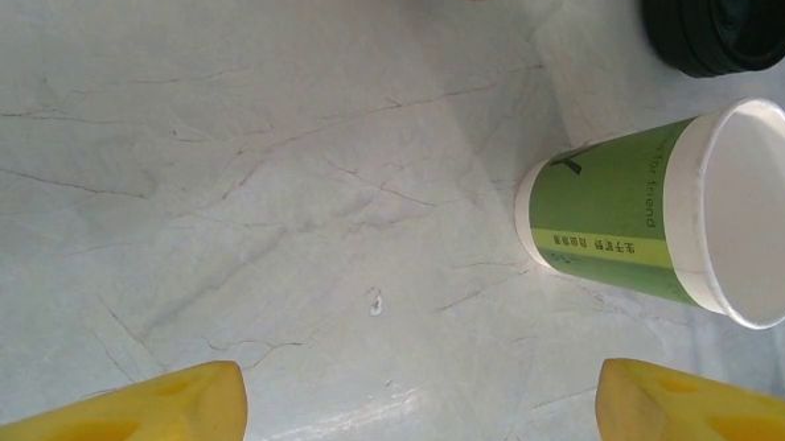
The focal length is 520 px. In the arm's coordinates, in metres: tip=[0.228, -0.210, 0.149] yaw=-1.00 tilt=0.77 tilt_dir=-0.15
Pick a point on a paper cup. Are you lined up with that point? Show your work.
Paper cup: pixel (694, 210)
Where the gripper would land if lowered vertically: (237, 310)
Offset right in the image ≈ 0.124 m
Offset up in the image ≈ 0.036 m
Image right, in the arm's axes = (cos(yaw), sin(yaw)) = (cos(-1.00), sin(-1.00)) = (0.540, -0.841)
Image up, in the arm's axes = (-sin(yaw), cos(yaw)) = (0.841, 0.540)
Move = offset right * image right + offset up * image up = 0.124 * (0.540, -0.841) + 0.036 * (0.841, 0.540) = (0.097, -0.085) m
Target = tip + move = (0.228, -0.210) + (0.097, -0.085) = (0.325, -0.295) m
Distance to move = sqrt(0.097^2 + (-0.085)^2) = 0.129 m
Lined up (within 0.02 m)? 0.129 >= 0.02, so no
